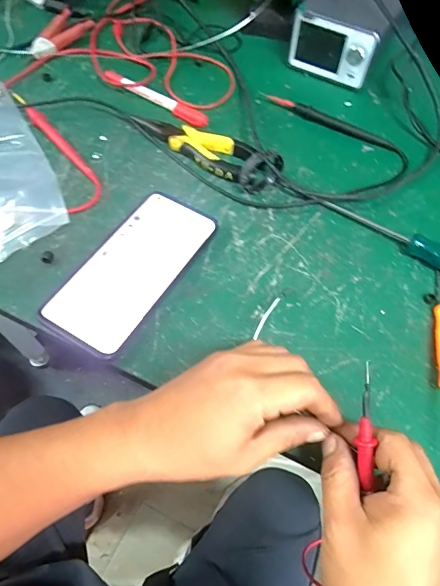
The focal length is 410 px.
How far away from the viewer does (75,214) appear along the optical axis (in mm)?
390

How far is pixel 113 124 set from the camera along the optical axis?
18.08 inches

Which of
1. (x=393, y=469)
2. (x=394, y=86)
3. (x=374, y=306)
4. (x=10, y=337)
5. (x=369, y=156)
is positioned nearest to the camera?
(x=393, y=469)

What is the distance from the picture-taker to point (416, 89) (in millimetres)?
457

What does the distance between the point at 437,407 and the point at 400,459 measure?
0.367 ft

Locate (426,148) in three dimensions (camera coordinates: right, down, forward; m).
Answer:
(0.232, -0.161, 0.456)

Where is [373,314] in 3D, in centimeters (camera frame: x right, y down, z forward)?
(13.3, 1.9, 34.6)

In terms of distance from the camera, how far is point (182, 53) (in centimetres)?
51.5

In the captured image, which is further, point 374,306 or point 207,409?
point 374,306

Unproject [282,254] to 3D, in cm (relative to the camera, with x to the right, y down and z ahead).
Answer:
(5.8, -3.5, 37.6)

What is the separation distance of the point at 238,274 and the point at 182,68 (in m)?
0.308

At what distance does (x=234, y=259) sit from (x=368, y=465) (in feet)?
0.683

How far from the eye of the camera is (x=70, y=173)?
0.421 metres

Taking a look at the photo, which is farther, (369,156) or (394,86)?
(394,86)

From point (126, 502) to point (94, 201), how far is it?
2.800ft

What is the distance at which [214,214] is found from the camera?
398 millimetres

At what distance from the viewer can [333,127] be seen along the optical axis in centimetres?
47.9

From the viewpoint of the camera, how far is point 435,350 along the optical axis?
0.324 metres

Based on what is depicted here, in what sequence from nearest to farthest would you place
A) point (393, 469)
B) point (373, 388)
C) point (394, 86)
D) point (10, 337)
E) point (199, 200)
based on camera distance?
1. point (393, 469)
2. point (373, 388)
3. point (199, 200)
4. point (394, 86)
5. point (10, 337)

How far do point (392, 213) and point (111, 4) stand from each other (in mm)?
475

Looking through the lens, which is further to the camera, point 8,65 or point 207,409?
point 8,65

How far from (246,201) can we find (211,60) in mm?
230

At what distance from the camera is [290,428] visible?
0.805 feet
